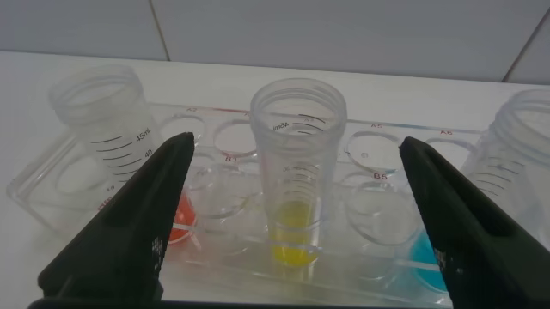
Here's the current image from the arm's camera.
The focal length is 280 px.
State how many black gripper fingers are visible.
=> Two black gripper fingers are visible.
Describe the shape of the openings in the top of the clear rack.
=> The openings in the rack are round.
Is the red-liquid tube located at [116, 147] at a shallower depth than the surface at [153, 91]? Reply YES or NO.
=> YES
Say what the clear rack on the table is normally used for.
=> It is normally used for holding tubes upright.
